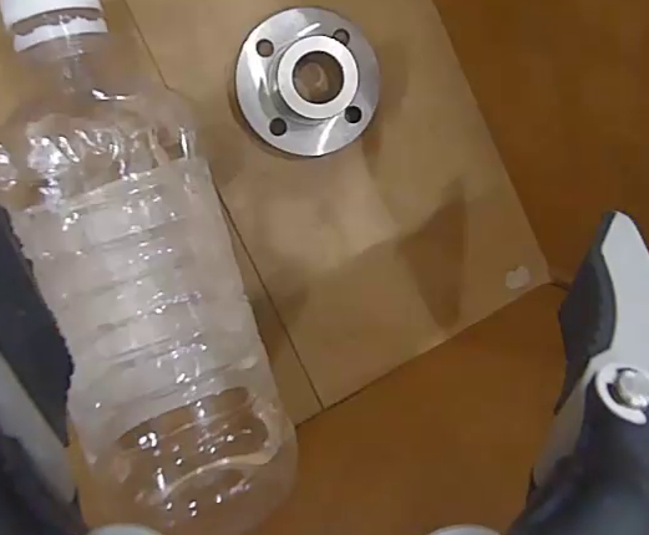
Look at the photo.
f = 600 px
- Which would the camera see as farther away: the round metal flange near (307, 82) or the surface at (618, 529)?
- The round metal flange near (307, 82).
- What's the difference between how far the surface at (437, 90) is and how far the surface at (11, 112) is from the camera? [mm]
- About 32 millimeters.
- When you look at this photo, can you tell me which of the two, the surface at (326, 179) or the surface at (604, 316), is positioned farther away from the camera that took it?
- The surface at (326, 179).
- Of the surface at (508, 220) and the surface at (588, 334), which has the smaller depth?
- The surface at (588, 334).
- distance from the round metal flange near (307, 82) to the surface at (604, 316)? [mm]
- About 164 millimeters.
